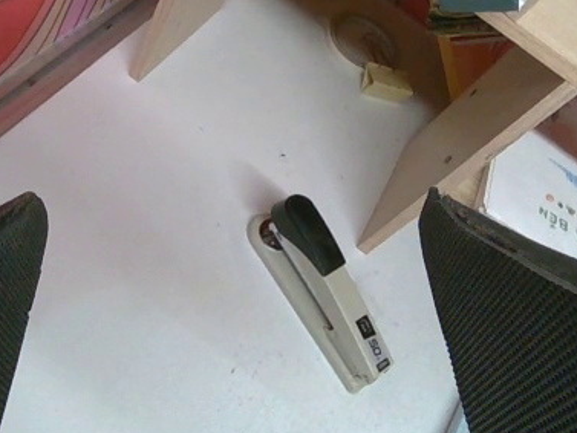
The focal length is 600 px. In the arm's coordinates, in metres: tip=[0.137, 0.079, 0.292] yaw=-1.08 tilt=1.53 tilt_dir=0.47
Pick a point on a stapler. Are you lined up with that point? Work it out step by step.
Stapler: at (294, 242)
Spot straight below the gripper: (54, 430)
Gap right in the image: about 0.147 m
Gap up in the image: about 0.132 m
Image right, in the arm's axes = (cos(yaw), sin(yaw)) = (cos(-1.08), sin(-1.08)) = (0.471, -0.882)
Image up, in the arm's axes = (-sin(yaw), cos(yaw)) = (0.882, 0.471)
Move = gap right * image right + gap up * image up = 0.147 * (0.471, -0.882) + 0.132 * (0.882, 0.471) = (0.186, -0.067) m
Goal = tip + move = (0.137, 0.079) + (0.186, -0.067) = (0.323, 0.012) m
Length of the move = sqrt(0.186^2 + (-0.067)^2) = 0.198 m
Lined up (within 0.02 m)? 0.198 >= 0.02, so no
